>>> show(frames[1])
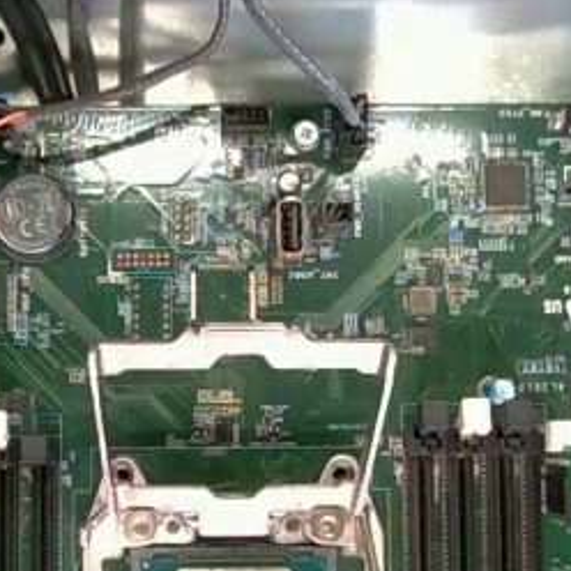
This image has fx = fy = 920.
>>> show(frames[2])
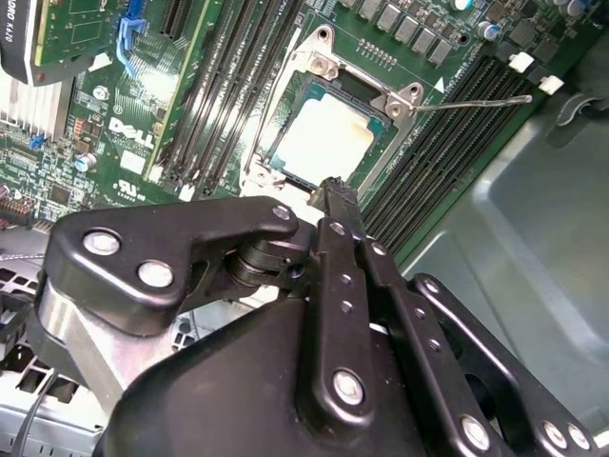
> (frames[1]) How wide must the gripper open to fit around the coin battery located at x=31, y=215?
0.022 m
